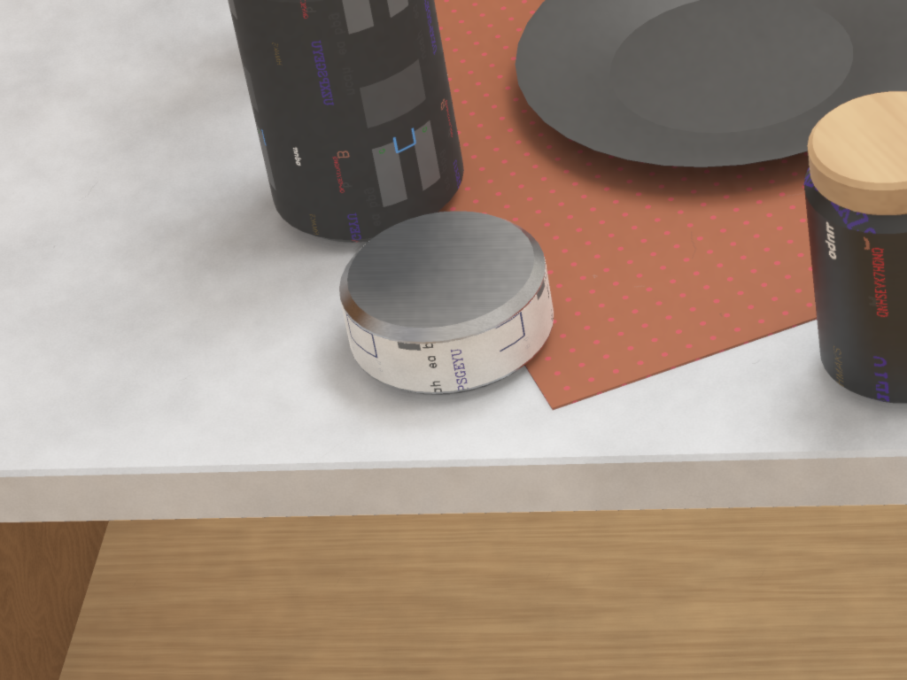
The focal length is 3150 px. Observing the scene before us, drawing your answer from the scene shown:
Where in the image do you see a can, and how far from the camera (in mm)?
(446, 303), 1262 mm

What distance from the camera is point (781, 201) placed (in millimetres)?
1340

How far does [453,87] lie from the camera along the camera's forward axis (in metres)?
1.445

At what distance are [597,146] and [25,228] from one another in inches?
10.24

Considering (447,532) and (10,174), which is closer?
(10,174)

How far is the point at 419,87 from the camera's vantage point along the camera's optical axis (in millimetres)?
1323

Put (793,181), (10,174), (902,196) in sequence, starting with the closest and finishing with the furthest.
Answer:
(902,196), (793,181), (10,174)

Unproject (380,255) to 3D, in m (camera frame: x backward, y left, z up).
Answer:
(-1.293, 0.030, 0.035)

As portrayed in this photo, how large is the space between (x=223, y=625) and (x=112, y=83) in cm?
91.1

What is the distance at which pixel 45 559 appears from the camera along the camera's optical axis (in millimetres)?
2298

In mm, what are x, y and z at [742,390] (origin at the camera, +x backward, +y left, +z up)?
(-1249, -115, -20)

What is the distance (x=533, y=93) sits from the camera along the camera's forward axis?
140.3 centimetres

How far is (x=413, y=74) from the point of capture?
1.317 metres

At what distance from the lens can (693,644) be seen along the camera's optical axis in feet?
7.388

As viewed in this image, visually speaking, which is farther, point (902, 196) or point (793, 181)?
point (793, 181)

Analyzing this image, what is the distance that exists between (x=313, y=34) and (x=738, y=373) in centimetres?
22.2

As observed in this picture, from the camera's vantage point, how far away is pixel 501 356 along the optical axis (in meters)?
1.263

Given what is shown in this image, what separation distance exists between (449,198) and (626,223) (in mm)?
79
